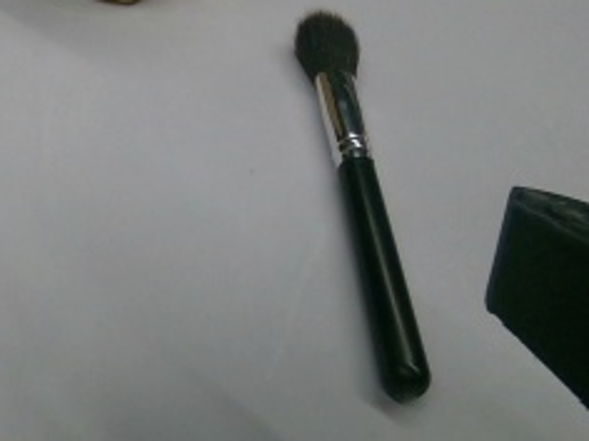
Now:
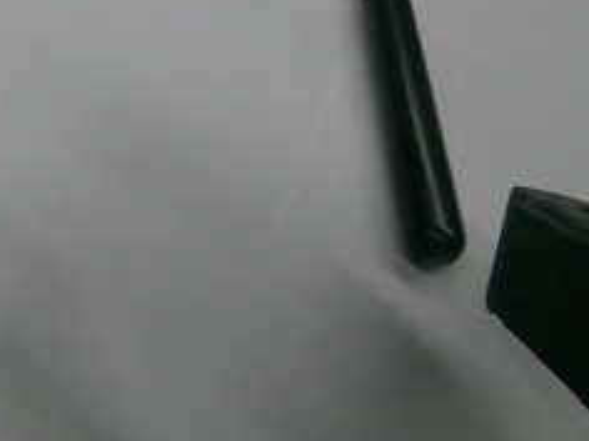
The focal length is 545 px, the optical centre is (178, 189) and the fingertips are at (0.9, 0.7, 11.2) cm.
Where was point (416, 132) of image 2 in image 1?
[385, 285]
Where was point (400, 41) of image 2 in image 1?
[370, 210]
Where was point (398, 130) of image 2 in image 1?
[370, 283]
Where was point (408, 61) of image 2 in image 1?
[376, 226]
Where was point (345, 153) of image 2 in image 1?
[328, 300]
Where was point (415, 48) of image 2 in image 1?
[382, 216]
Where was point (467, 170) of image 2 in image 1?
[432, 315]
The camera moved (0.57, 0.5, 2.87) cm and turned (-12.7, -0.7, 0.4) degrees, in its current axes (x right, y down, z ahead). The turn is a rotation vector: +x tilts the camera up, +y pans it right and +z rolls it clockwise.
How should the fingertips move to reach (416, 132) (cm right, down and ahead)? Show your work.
Match in image 1: (385, 285)
Lens distortion: small
Corrected for the turn = (385, 285) rotated by (12.7, 0.7, -0.4) degrees = (390, 162)
Shift in y = 162 - 132 = 30 px
Pixels from centre = 162 - 189 = -27 px
Depth = (focal length · move down - pixels from centre · move ahead) / shift = (545 · 0.5 - (-27) · 2.87) / 30 = (272.5 - (-77.49)) / 30 = 349.99 / 30 = 11.7 cm
Right of the camera = (x - centre x) · depth / focal length = (416 - 178) · 11.7 / 545 = 5.1 cm
Down from the camera = (y - centre y) · depth / focal length = (132 - 189) · 11.7 / 545 = -1.2 cm
From the fingertips = (right, down, depth) - fingertips = (5.1, -1.2, 11.7) - (0.9, 0.7, 11.2) = (4.2, -1.9, 0.5) cm
Between the fingers? maybe
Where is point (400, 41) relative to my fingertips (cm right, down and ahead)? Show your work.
Match in image 1: (370, 210)
Lens distortion: small
Corrected for the turn = (370, 210) rotated by (12.7, 0.7, -0.4) degrees = (381, 86)
Shift in y = 86 - 41 = 45 px
Pixels from centre = 86 - 189 = -103 px
Depth = (focal length · move down - pixels from centre · move ahead) / shift = (545 · 0.5 - (-103) · 2.87) / 45 = (272.5 - (-295.61)) / 45 = 568.11 / 45 = 12.6 cm
Right of the camera = (x - centre x) · depth / focal length = (400 - 178) · 12.6 / 545 = 5.1 cm
Down from the camera = (y - centre y) · depth / focal length = (41 - 189) · 12.6 / 545 = -3.4 cm
From the fingertips = (right, down, depth) - fingertips = (5.1, -3.4, 12.6) - (0.9, 0.7, 11.2) = (4.2, -4.1, 1.4) cm
Between the fingers? no
